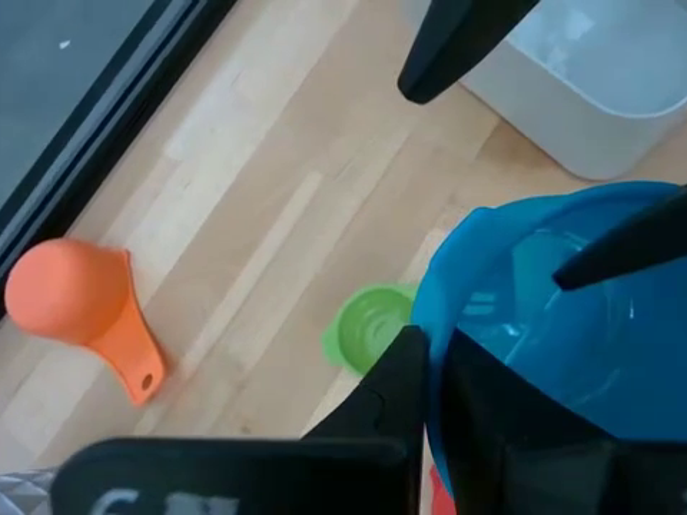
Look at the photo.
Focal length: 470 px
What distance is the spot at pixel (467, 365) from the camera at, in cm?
8.1cm.
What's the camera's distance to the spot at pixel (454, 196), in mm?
282mm.
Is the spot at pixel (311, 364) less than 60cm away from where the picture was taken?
Yes.
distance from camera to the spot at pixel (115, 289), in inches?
12.7in.
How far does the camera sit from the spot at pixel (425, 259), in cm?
27.7cm.
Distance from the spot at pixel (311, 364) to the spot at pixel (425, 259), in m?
0.093m.
